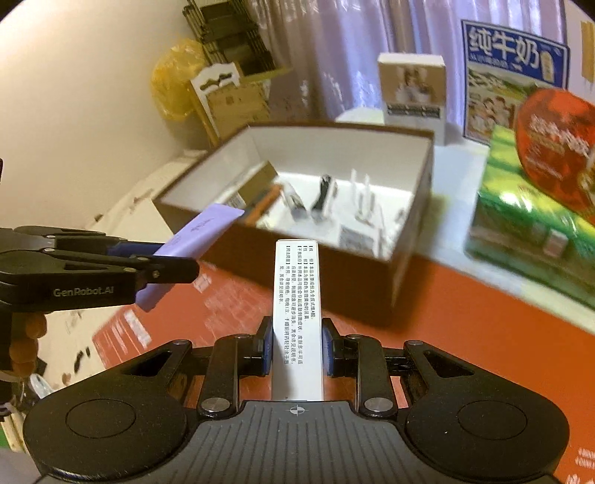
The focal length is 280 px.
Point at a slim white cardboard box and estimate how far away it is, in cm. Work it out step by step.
Position in the image: (296, 305)
Opposite edges: (273, 320), (321, 320)
Size in pixels = 321 - 273 = 48 px
Actual size ≈ 2.3 cm
Depth = focal length × actual size / size in pixels = 280 × 2.3 / 48 = 13.4 cm
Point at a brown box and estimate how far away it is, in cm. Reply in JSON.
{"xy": [358, 286], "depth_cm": 24.9}
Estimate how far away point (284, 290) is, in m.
0.140
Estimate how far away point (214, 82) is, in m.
1.257
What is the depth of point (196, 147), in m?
1.560
